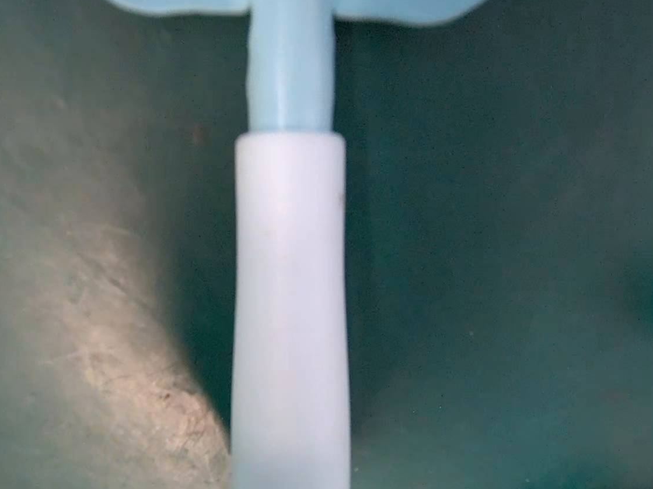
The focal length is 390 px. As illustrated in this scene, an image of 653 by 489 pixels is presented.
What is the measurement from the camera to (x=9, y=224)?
0.067 metres

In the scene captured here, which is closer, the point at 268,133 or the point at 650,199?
the point at 268,133

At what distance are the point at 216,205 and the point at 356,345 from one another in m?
0.044

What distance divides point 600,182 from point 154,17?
8.9 cm

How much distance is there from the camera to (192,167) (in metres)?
0.071

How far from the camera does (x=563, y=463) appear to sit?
0.120 m

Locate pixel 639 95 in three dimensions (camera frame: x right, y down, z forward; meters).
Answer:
(0.058, -0.025, 0.083)

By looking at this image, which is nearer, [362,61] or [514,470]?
[362,61]

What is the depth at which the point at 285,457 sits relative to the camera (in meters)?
0.066

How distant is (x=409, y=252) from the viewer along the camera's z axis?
8.5 cm

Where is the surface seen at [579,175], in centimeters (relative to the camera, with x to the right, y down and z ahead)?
(5.0, -1.2, 8.6)

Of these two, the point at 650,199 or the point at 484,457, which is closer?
the point at 650,199

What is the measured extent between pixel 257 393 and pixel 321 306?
19 mm

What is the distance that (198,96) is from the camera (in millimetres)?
67

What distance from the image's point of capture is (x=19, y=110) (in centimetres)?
6.2

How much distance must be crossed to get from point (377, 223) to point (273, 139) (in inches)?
1.07

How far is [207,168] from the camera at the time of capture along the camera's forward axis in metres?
0.071

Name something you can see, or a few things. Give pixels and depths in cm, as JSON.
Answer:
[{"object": "blue shovel", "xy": [292, 75], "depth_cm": 6.6}]
